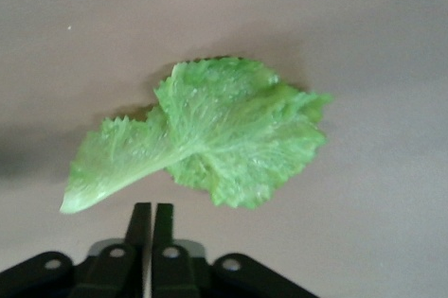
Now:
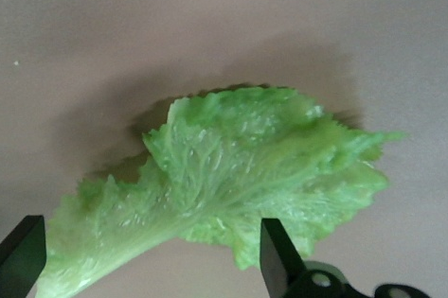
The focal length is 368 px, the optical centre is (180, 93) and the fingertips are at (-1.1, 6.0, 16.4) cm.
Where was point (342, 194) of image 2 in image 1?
[292, 144]
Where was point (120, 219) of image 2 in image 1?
[130, 150]
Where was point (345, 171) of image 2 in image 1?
[294, 127]
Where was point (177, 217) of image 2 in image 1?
[172, 151]
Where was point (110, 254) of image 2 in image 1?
[121, 175]
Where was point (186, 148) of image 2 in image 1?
[182, 100]
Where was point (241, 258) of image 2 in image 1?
[216, 194]
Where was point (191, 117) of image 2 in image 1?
[187, 78]
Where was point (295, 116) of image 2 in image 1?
[260, 82]
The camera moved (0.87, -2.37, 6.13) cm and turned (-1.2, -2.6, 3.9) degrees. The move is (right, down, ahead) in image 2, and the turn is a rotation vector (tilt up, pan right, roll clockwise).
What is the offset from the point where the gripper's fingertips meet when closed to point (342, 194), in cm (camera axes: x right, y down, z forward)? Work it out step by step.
Match in image 1: (292, 144)
Lens distortion: small
Corrected for the turn = (292, 144) rotated by (1.2, 2.6, -3.9) degrees = (313, 128)
Shift in y = 128 − 194 = -66 px
Pixels from centre = 128 − 93 = 35 px
Depth = (focal length × move down − pixels from centre × move ahead) ÷ shift = (368 × (-2.37) − 35 × 6.13) ÷ (-66) = (-872.16 − 214.55) ÷ (-66) = -1086.71 ÷ (-66) = 16.5 cm
Right of the camera = (x − centre x) × depth ÷ focal length = (342 − 180) × 16.5 ÷ 368 = 7.3 cm
Down from the camera = (y − centre y) × depth ÷ focal length = (194 − 93) × 16.5 ÷ 368 = 4.5 cm
From the fingertips = (right, down, depth) − fingertips = (7.3, 4.5, 16.5) − (-1.1, 6.0, 16.4) = (8.4, -1.5, 0.1) cm
Would the fingertips close on that exact spot? no
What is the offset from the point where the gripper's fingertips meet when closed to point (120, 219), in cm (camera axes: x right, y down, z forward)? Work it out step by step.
Match in image 1: (130, 150)
Lens distortion: small
Corrected for the turn = (130, 150) rotated by (1.2, 2.6, -3.9) degrees = (151, 145)
Shift in y = 145 − 219 = -74 px
Pixels from centre = 145 − 93 = 52 px
Depth = (focal length × move down − pixels from centre × move ahead) ÷ shift = (368 × (-2.37) − 52 × 6.13) ÷ (-74) = (-872.16 − 318.76) ÷ (-74) = -1190.92 ÷ (-74) = 16.1 cm
Right of the camera = (x − centre x) × depth ÷ focal length = (120 − 180) × 16.1 ÷ 368 = -2.6 cm
Down from the camera = (y − centre y) × depth ÷ focal length = (219 − 93) × 16.1 ÷ 368 = 5.5 cm
From the fingertips = (right, down, depth) − fingertips = (-2.6, 5.5, 16.1) − (-1.1, 6.0, 16.4) = (-1.5, -0.5, -0.3) cm
Would the fingertips close on that exact spot? yes
